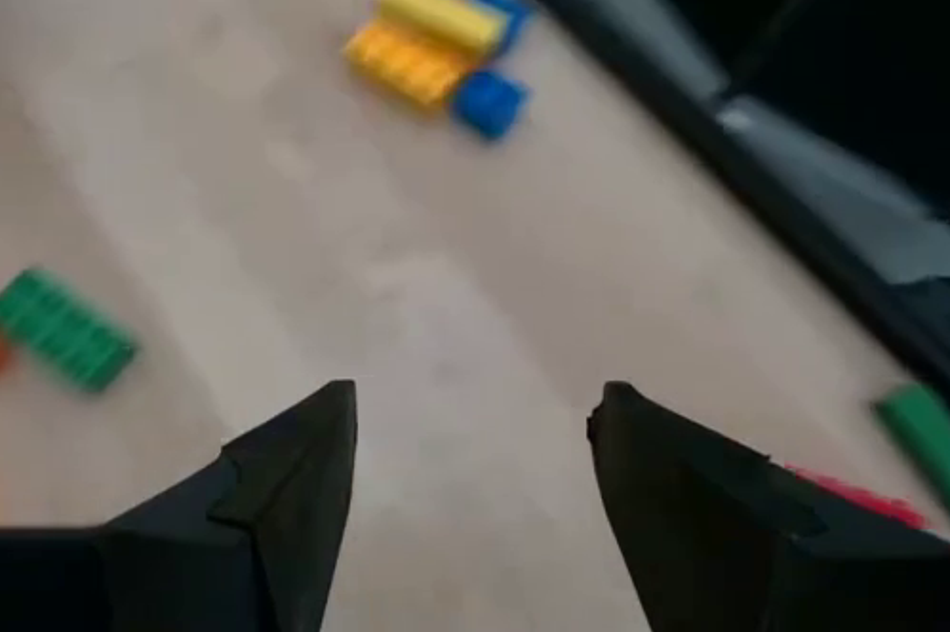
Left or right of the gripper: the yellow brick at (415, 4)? To center on the yellow brick at (415, 4), the arm must translate left.
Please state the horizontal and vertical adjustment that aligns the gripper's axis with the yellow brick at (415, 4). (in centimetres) To center the yellow brick at (415, 4) on the tool axis, the gripper moves 1.3 centimetres left and 8.9 centimetres up.
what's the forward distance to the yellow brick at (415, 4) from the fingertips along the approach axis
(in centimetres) The yellow brick at (415, 4) lies ahead of the gripper tips, along the gripper axis, by 29.1 centimetres.
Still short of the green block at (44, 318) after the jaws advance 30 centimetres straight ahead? nope
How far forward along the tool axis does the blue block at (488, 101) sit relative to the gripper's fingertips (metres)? The along-axis distance from the fingertips to the blue block at (488, 101) works out to 0.271 metres.
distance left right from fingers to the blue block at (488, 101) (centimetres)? The side offset from the fingertips to the blue block at (488, 101) works out to 2.8 centimetres right.
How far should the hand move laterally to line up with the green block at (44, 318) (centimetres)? Lining my fingers up with the green block at (44, 318) takes a sideways move of 18.5 centimetres left.
